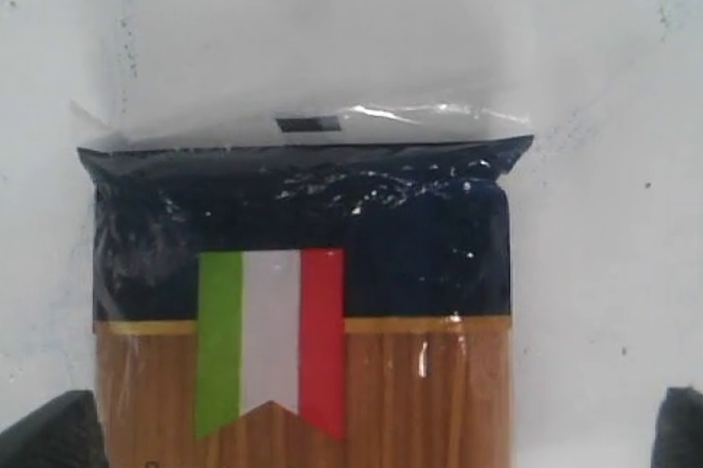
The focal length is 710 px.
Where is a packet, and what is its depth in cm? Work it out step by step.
Pixel: (302, 371)
Edge pixels: (97, 370), (509, 370)
Apparent span = 509 − 97 = 412 px
Actual span ≈ 8.6 cm
Depth = focal length × actual span ÷ apparent span = 710 × 8.6 ÷ 412 = 14.8 cm
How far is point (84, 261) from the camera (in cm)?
18.0
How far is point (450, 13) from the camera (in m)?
0.165
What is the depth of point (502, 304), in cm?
14.2
